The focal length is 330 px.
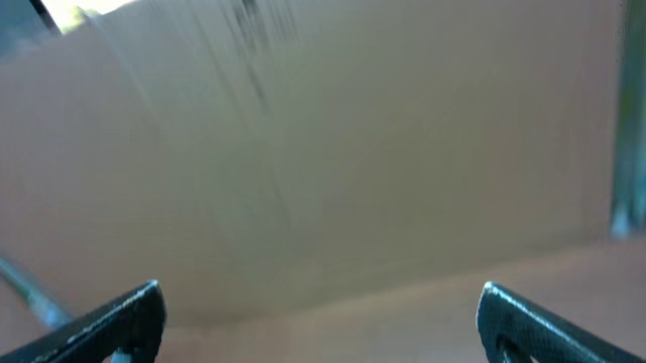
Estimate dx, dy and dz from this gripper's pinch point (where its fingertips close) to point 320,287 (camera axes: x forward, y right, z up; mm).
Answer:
(725, 1, -236)

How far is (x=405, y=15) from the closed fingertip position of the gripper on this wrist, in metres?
0.513

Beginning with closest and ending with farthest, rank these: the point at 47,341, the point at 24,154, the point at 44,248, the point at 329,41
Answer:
the point at 47,341 < the point at 329,41 < the point at 24,154 < the point at 44,248

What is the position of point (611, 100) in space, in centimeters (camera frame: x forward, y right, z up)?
(56.3, 50.6, 13.9)

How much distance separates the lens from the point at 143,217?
2.370 ft

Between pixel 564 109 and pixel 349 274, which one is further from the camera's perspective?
pixel 349 274

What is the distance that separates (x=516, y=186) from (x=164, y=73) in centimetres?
70.0

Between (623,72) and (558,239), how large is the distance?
1.199ft

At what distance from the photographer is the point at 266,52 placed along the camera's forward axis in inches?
21.09

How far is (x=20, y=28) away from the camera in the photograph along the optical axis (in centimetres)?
59.5

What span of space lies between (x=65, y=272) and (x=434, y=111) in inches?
38.02

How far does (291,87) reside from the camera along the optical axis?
564 millimetres

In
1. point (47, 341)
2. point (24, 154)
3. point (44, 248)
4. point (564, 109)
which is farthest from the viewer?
point (44, 248)

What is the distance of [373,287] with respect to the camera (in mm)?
809

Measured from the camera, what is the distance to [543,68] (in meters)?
0.538

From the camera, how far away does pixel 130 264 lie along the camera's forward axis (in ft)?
2.635

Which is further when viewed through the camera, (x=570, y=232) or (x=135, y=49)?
(x=570, y=232)

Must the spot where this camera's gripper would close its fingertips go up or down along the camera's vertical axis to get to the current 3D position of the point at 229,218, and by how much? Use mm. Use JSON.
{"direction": "down", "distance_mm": 49}

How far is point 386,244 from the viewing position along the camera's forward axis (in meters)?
0.744

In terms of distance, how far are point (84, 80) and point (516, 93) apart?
2.472 ft

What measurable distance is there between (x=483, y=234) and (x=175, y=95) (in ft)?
2.269

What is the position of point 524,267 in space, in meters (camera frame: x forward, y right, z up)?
(0.709, 0.446, -0.192)

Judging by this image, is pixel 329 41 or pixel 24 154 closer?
pixel 329 41

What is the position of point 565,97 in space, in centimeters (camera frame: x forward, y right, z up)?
(56.3, 42.7, 14.4)

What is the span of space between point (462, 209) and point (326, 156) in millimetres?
312

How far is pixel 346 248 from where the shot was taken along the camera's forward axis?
0.753 metres

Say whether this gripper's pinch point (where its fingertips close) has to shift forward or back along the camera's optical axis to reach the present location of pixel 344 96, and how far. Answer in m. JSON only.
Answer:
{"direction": "forward", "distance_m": 0.476}
